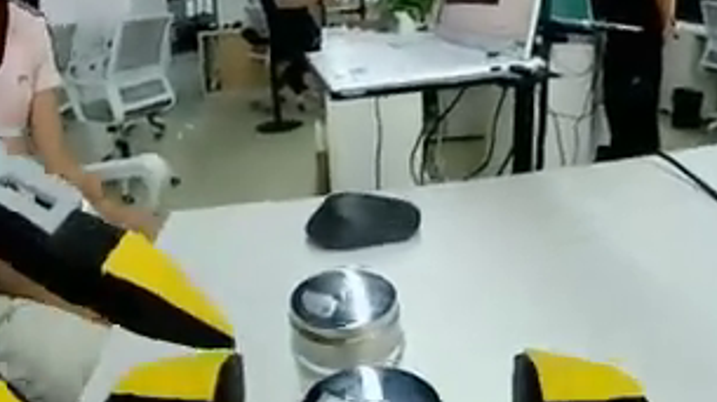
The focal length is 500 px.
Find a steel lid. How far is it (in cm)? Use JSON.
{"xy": [349, 302], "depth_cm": 18.5}
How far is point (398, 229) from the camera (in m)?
0.42
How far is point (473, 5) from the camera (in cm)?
73.9
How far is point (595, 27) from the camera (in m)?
1.61
